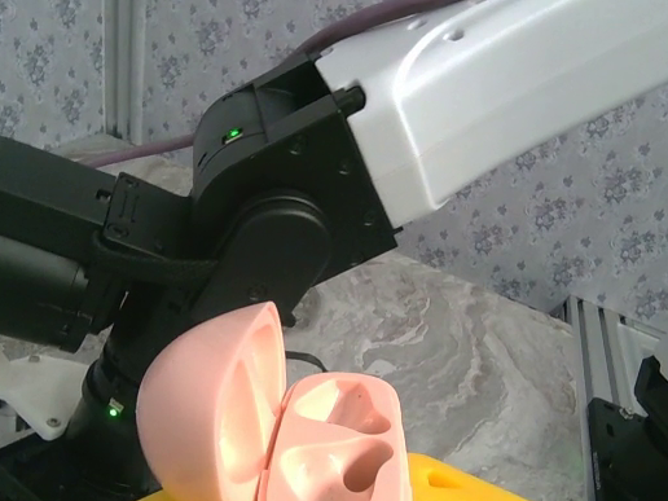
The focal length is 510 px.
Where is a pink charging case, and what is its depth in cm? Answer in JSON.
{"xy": [312, 456], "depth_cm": 7.3}
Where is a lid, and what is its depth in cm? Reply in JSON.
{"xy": [209, 408], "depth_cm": 6.0}
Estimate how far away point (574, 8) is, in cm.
15.7
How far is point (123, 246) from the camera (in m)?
0.177
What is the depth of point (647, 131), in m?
0.582
